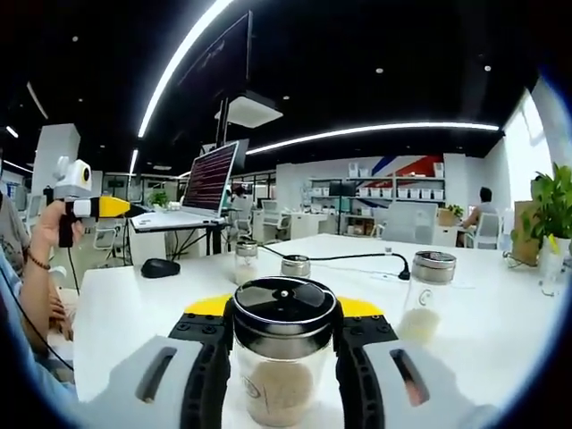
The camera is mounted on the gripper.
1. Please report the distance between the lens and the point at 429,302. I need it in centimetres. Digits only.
14.1
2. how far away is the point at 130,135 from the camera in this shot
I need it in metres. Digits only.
3.197
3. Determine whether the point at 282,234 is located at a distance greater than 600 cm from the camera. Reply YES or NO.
NO
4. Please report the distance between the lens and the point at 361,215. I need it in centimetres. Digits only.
479.5
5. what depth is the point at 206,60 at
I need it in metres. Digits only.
0.519
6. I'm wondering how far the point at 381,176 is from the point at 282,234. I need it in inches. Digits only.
118.1
